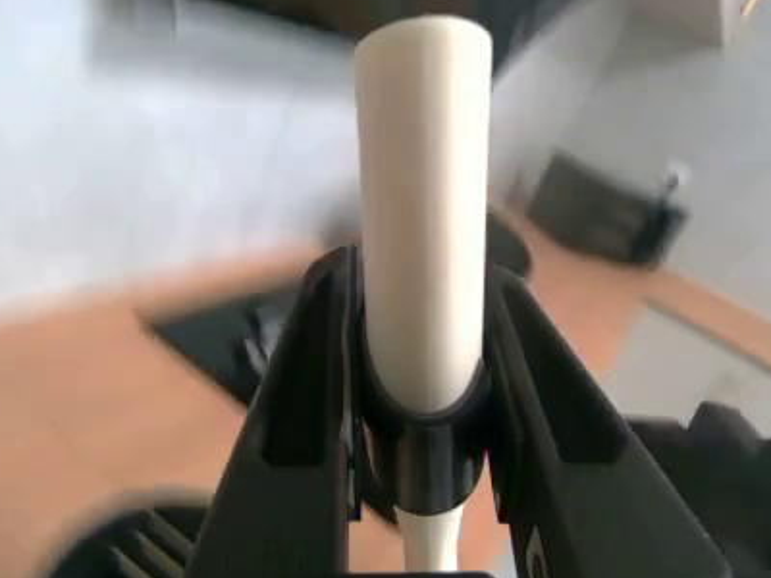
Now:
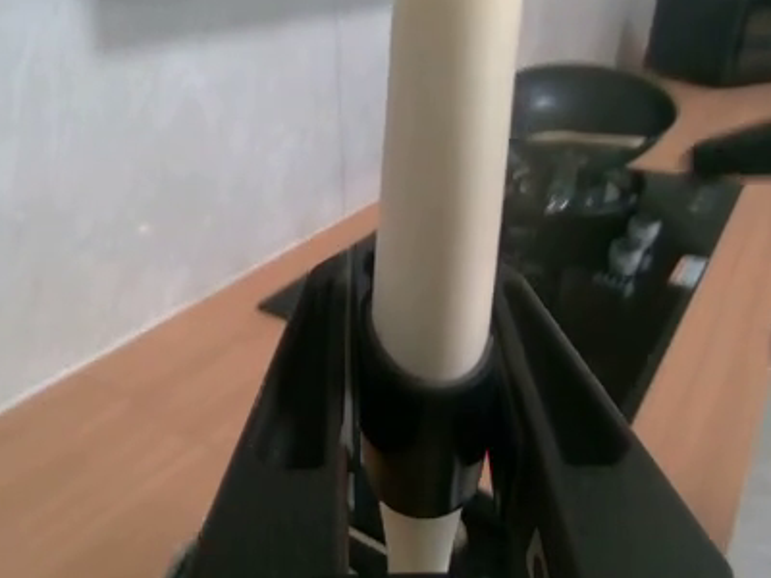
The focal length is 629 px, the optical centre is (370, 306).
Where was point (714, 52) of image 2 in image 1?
[577, 223]
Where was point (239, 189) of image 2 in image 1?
[160, 214]
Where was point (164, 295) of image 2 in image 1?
[58, 285]
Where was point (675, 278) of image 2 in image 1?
hidden
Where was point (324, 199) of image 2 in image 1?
[229, 243]
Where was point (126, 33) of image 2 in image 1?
[116, 61]
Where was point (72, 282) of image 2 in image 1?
out of view
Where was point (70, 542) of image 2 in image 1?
out of view
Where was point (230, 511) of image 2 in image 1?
on the gripper
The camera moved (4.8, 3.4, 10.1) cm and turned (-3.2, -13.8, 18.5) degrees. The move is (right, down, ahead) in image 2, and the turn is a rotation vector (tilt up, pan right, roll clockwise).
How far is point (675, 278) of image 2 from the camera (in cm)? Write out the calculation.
In image 1: hidden, so can't triangulate
Depth by eye ≈ 70.3 cm
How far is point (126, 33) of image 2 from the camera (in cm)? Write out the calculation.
In image 1: (116, 61)
Lens distortion: small
Corrected for the turn = (116, 61) rotated by (3.2, 13.8, -18.5) degrees = (209, 106)
Disparity in x = 209 - 126 = 83 px
Pixels from centre = 209 - 370 = -161 px
Depth = (focal length · move right - pixels from centre · move ahead) / disparity = (629 · 4.8 - (-161) · 10.1) / 83 = (3019.2 - (-1626.1)) / 83 = 4645.3 / 83 = 56.0 cm
